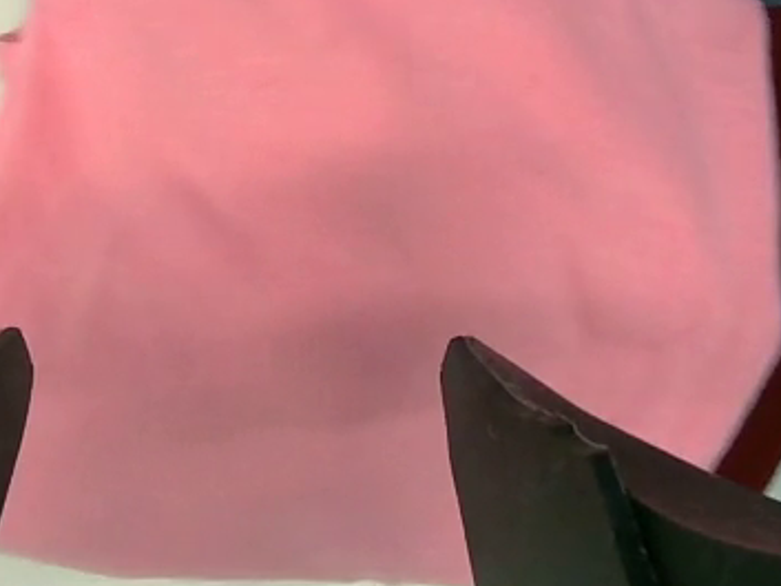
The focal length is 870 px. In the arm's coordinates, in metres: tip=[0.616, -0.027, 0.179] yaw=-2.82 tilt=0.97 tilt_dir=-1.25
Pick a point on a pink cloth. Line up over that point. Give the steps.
Pink cloth: pixel (346, 109)
Spot straight below the gripper: (246, 348)
Gap right in the picture ≈ 0.025 m
Gap up in the picture ≈ 0.061 m
Picture right, in the arm's axes = (cos(yaw), sin(yaw)) = (cos(-2.82), sin(-2.82)) = (-0.949, -0.316)
Picture up, in the arm's axes = (-sin(yaw), cos(yaw)) = (0.316, -0.949)
Move = gap right × picture right + gap up × picture up = 0.025 × (-0.949, -0.316) + 0.061 × (0.316, -0.949) = (-0.004, -0.066) m
Goal = tip + move = (0.616, -0.027) + (-0.004, -0.066) = (0.612, -0.093) m
Distance to move = √((-0.004)² + (-0.066)²) = 0.066 m
Lined up already (within 0.02 m)? 0.066 ≥ 0.02, so no
